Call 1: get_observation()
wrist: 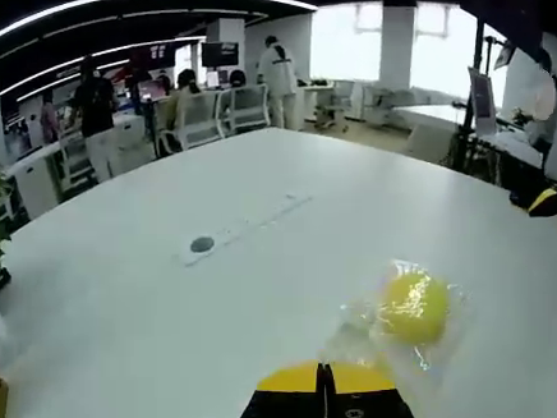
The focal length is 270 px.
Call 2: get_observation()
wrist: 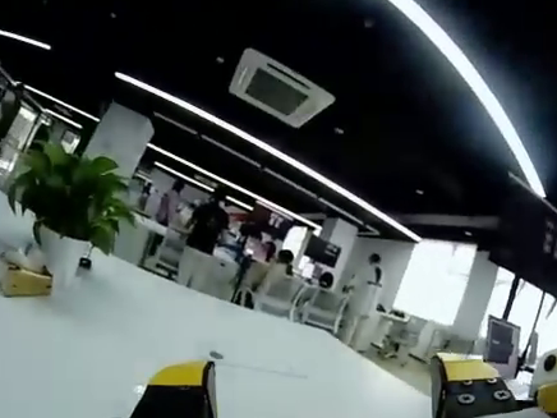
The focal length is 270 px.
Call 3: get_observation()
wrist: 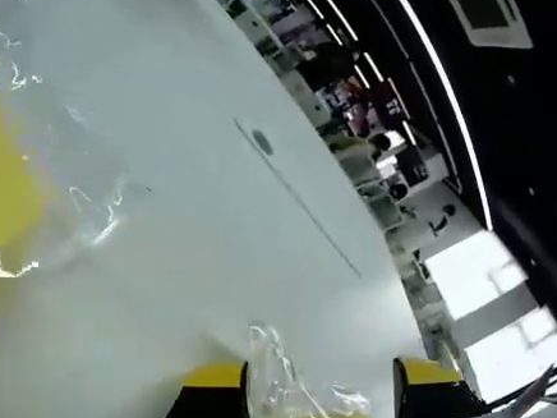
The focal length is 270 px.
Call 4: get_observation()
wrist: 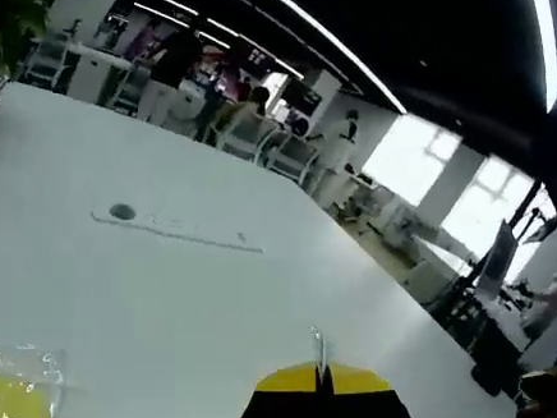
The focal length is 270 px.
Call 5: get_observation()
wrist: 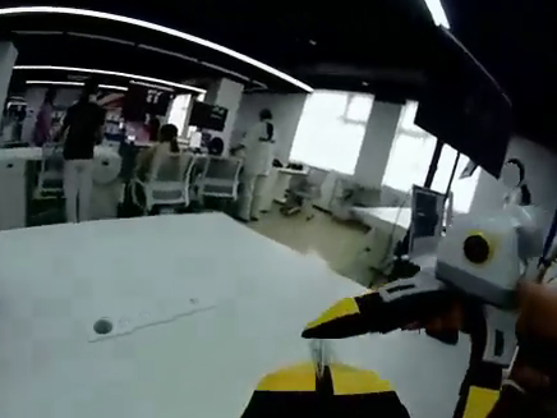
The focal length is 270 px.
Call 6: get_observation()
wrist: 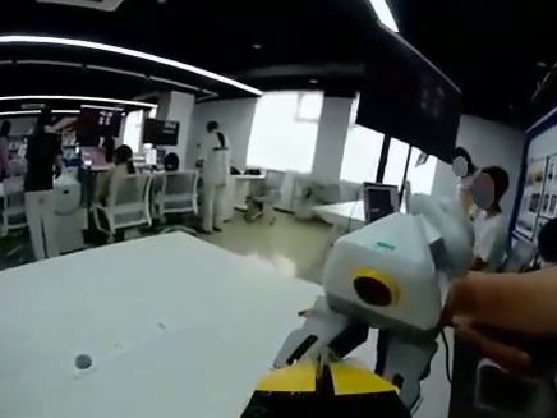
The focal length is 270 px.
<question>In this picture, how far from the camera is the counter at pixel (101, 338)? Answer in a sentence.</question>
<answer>The counter at pixel (101, 338) lies at roughly 437 mm from the camera.</answer>
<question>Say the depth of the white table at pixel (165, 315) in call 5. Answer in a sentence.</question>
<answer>The distance from the camera to the white table at pixel (165, 315) in call 5 is 484 mm.</answer>
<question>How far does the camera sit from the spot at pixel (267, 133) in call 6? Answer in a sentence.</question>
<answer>The spot at pixel (267, 133) in call 6 lies at roughly 5755 mm from the camera.</answer>
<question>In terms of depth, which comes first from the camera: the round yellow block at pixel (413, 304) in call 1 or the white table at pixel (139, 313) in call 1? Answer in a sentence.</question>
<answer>Between the round yellow block at pixel (413, 304) in call 1 and the white table at pixel (139, 313) in call 1, the one closer to the camera is the round yellow block.</answer>
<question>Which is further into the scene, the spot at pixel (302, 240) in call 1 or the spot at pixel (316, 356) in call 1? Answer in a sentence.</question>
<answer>Given the spot at pixel (302, 240) in call 1 and the spot at pixel (316, 356) in call 1, the farther one from the lens is the spot at pixel (302, 240) in call 1.</answer>
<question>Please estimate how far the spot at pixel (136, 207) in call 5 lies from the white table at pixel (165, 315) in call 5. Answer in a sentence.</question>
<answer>A string stretched from the spot at pixel (136, 207) in call 5 to the white table at pixel (165, 315) in call 5 would measure 2564 mm.</answer>
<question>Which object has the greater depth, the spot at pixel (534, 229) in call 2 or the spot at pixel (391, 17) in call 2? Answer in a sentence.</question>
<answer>Comparing how far the spot at pixel (534, 229) in call 2 and the spot at pixel (391, 17) in call 2 are from the camera, the farther is the spot at pixel (391, 17) in call 2.</answer>
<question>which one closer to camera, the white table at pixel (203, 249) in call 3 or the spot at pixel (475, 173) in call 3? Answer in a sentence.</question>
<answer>Checking the white table at pixel (203, 249) in call 3 against the spot at pixel (475, 173) in call 3, the one with less depth is the white table at pixel (203, 249) in call 3.</answer>
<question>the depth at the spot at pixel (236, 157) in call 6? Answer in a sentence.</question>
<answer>The distance between the lens and the spot at pixel (236, 157) in call 6 is 6061 mm.</answer>
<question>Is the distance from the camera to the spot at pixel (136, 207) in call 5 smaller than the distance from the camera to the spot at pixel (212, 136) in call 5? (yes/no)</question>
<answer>Yes.</answer>
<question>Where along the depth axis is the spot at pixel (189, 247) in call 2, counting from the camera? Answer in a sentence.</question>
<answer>Looking through the camera, the spot at pixel (189, 247) in call 2 is about 2865 mm away.</answer>
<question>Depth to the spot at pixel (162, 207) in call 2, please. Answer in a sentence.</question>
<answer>The camera depth at the spot at pixel (162, 207) in call 2 is 4954 mm.</answer>
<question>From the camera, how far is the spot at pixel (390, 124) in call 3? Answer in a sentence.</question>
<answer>The camera is separated from the spot at pixel (390, 124) in call 3 by 3105 mm.</answer>
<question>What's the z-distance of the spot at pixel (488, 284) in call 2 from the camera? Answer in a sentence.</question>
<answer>The distance from the camera to the spot at pixel (488, 284) in call 2 comes out to 3754 mm.</answer>
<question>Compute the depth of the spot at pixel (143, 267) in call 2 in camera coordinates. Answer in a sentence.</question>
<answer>The distance from the camera to the spot at pixel (143, 267) in call 2 comes out to 2963 mm.</answer>
